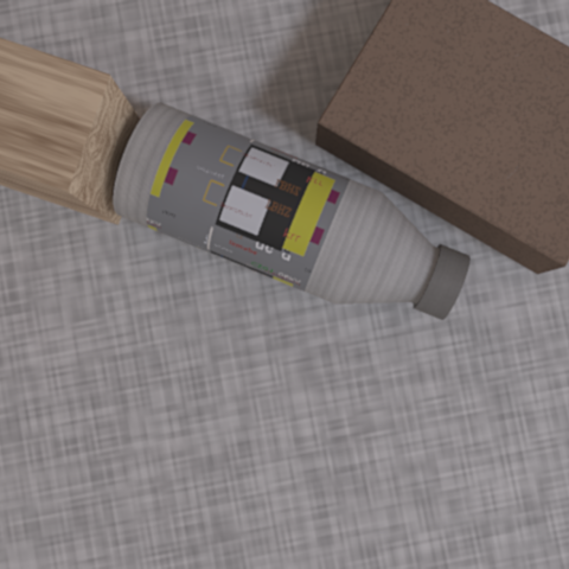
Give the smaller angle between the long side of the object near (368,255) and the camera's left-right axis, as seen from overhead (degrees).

22 degrees.

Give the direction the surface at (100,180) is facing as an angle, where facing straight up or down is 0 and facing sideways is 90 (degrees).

90 degrees.

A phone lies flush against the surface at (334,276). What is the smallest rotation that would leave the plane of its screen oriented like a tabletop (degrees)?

42 degrees.

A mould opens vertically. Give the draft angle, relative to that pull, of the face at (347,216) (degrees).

75 degrees.

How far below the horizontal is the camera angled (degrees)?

86 degrees.

